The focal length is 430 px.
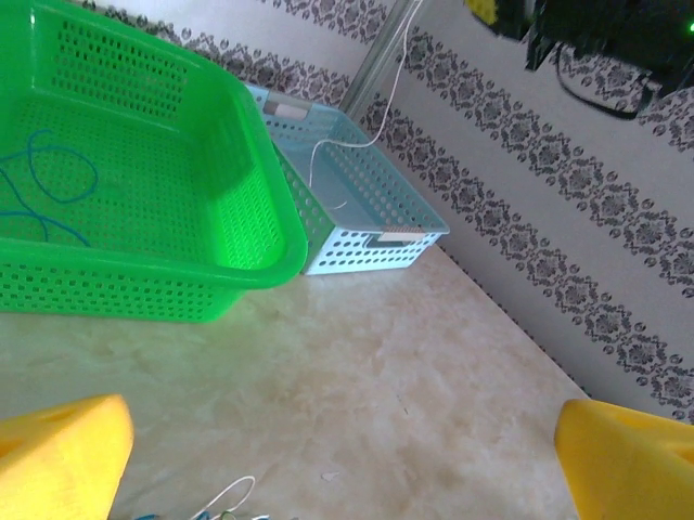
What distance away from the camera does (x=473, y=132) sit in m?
0.72

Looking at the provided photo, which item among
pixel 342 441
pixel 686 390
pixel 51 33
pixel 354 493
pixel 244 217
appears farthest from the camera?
pixel 686 390

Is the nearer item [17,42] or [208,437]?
[208,437]

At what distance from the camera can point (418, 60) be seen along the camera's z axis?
765mm

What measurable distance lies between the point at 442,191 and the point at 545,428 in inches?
17.03

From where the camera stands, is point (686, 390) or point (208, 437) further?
point (686, 390)

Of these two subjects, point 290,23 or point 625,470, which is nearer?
point 625,470

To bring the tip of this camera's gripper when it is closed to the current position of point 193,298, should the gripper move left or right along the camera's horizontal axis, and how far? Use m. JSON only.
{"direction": "left", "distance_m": 0.107}

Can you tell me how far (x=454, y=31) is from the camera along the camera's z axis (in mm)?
715

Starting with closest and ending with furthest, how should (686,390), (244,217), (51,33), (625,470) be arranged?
(625,470), (244,217), (51,33), (686,390)

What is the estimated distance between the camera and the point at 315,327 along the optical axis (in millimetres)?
422

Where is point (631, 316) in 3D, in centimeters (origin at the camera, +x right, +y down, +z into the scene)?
(42.6, 7.8, 61.7)

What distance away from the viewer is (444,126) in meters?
0.76

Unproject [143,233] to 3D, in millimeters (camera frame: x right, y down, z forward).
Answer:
(-181, -28, 392)

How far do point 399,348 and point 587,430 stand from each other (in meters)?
0.39

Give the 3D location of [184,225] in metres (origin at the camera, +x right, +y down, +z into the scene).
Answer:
(-0.155, -0.038, 0.427)

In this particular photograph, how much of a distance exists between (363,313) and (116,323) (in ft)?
0.82

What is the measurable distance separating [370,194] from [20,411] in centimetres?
50.0

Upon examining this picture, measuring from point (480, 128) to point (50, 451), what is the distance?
751 mm

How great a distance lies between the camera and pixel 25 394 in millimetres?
255

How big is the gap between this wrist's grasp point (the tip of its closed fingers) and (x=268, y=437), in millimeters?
246

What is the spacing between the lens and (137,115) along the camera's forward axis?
0.51 m

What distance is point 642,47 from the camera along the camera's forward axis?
0.30 m

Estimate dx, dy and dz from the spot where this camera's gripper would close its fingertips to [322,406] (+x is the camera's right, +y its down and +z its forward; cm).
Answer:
(-1.5, 8.6, 26.5)

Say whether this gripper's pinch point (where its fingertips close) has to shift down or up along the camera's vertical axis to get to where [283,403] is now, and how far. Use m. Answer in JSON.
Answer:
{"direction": "down", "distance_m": 0.078}

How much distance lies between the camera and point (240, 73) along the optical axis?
0.65m

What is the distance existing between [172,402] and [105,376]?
0.05 meters
